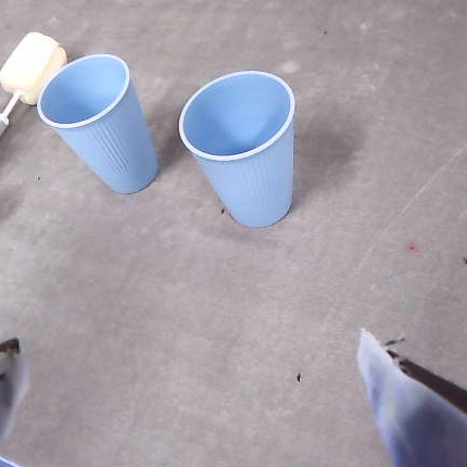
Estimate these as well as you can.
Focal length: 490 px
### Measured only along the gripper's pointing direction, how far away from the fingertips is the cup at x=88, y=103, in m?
roughly 0.357 meters

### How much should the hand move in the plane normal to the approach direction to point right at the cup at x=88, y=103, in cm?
9.9 centimeters left, then 4.2 centimeters up

